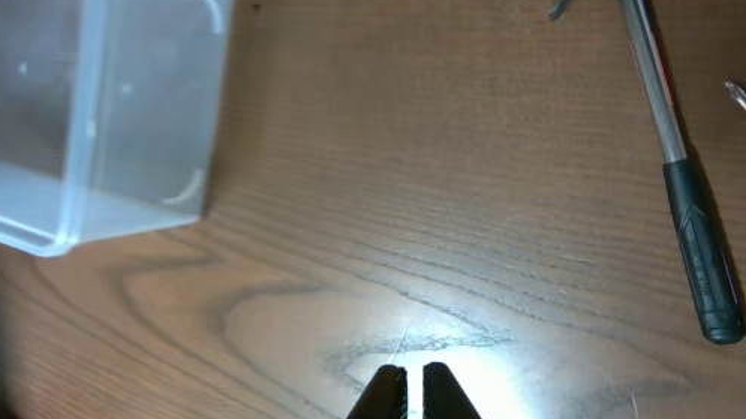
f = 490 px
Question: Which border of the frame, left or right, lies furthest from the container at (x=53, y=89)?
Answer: right

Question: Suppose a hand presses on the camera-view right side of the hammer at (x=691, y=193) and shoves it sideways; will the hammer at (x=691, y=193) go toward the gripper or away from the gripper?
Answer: toward the gripper

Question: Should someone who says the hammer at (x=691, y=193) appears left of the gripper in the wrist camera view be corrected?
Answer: yes

